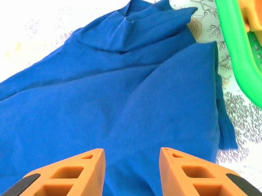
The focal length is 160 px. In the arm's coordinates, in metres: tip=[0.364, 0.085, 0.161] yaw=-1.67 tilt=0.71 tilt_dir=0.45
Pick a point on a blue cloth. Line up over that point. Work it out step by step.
Blue cloth: at (135, 118)
Where the gripper would land: (167, 137)
Gap right in the image ≈ -0.041 m
Gap up in the image ≈ 0.022 m
Image right, in the arm's axes = (cos(yaw), sin(yaw)) = (cos(-1.67), sin(-1.67)) = (-0.099, -0.995)
Image up, in the arm's axes = (-sin(yaw), cos(yaw)) = (0.995, -0.099)
Move = gap right × image right + gap up × image up = -0.041 × (-0.099, -0.995) + 0.022 × (0.995, -0.099) = (0.026, 0.039) m
Goal = tip + move = (0.364, 0.085) + (0.026, 0.039) = (0.390, 0.124) m
Length of the move = √(0.026² + 0.039²) = 0.047 m
Lined up before moving (within 0.02 m)? 0.047 ≥ 0.02, so no
